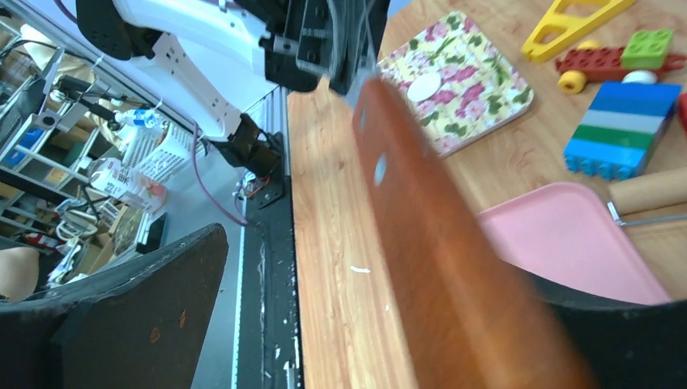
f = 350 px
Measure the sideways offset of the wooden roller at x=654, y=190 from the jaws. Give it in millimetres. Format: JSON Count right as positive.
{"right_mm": 282}
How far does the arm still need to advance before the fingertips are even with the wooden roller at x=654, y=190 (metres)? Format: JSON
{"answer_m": 0.114}
